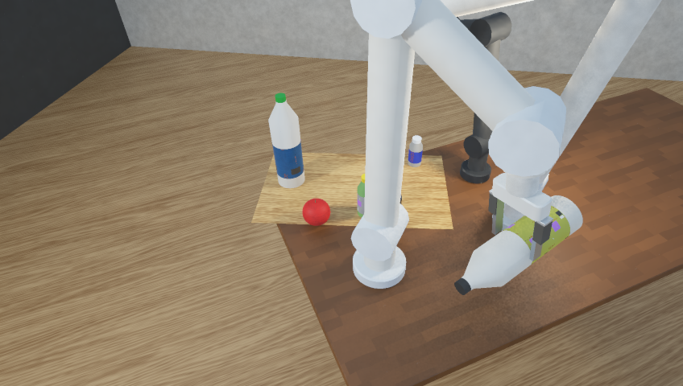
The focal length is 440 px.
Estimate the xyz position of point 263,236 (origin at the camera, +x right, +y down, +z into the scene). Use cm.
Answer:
(-44.1, 24.4, 249.0)

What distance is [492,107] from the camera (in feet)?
2.276

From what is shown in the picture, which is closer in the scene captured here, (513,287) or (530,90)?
(530,90)

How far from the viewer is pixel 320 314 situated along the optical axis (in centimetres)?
106.2

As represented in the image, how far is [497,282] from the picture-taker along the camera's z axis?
2.844 ft

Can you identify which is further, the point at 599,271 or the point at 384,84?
the point at 599,271

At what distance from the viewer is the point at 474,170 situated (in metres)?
1.400

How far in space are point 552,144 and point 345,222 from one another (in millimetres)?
721

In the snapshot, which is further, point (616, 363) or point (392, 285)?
point (616, 363)

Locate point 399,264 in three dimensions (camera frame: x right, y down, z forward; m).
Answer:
(0.148, 0.185, 1.126)

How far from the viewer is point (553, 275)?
1.130 metres

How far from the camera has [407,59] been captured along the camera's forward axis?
0.745 meters

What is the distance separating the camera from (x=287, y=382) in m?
1.847

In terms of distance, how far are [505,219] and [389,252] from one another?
0.418 m

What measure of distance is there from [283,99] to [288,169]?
0.229 meters

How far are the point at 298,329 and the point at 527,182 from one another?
1520 mm

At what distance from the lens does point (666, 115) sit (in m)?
1.682
